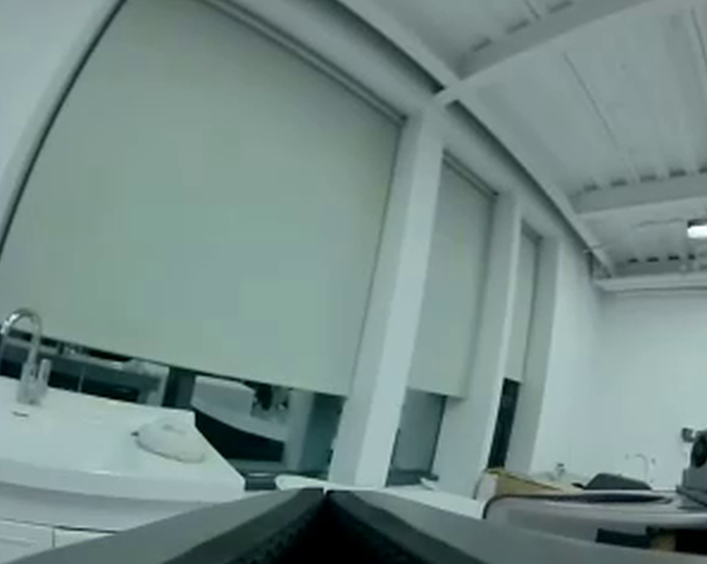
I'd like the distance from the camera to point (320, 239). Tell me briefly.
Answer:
The range from the camera to point (320, 239) is 1.085 meters.
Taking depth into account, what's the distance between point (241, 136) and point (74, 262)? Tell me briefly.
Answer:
The distance of point (241, 136) from point (74, 262) is about 0.522 meters.
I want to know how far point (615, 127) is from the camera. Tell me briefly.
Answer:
Seen from the camera, point (615, 127) lies at a depth of 1.840 meters.
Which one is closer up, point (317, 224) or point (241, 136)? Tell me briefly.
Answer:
Of point (317, 224) and point (241, 136), the lower depth value goes to point (241, 136).
